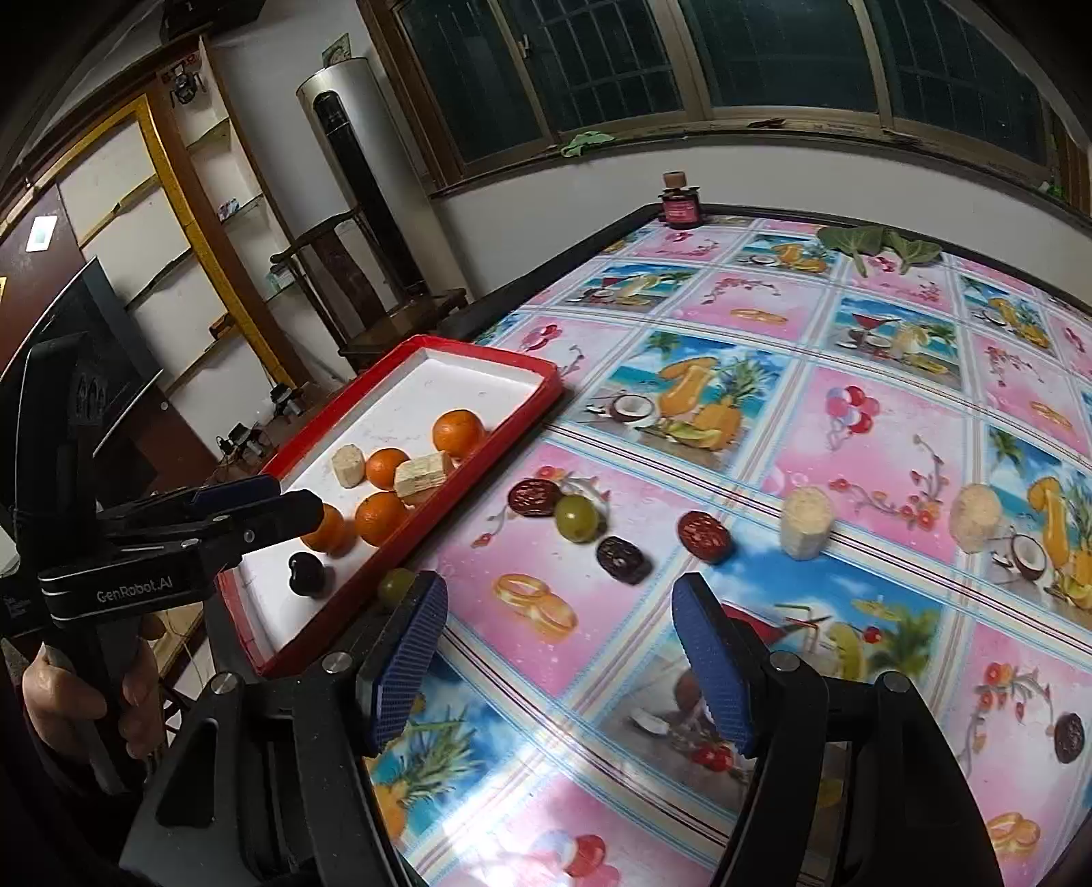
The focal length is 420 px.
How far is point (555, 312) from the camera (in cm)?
44.0
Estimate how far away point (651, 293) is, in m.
0.410
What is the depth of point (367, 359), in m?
1.450
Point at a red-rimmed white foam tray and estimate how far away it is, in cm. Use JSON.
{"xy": [392, 404], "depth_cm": 38.6}
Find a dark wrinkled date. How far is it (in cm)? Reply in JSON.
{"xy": [703, 534], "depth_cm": 18.8}
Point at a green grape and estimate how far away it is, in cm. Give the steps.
Position in the image: (574, 516)
Endpoints: (576, 495), (576, 542)
Apparent size = 542 − 495 = 47 px
Physical size ≈ 2.5 cm
Distance from the camera = focal length × physical size ÷ apparent size = 420 × 2.5 ÷ 47 = 22.3 cm
